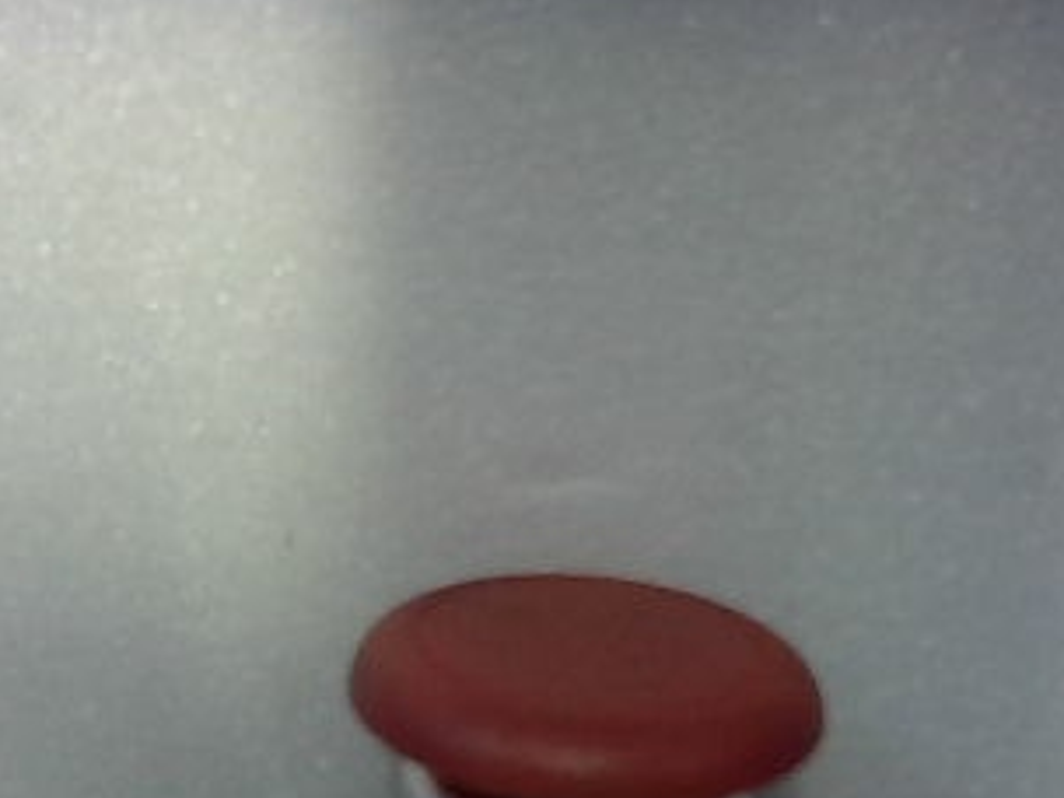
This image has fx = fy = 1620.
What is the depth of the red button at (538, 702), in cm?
12.9
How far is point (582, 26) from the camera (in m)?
0.142
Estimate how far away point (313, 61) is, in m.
0.142
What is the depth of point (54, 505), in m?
0.150
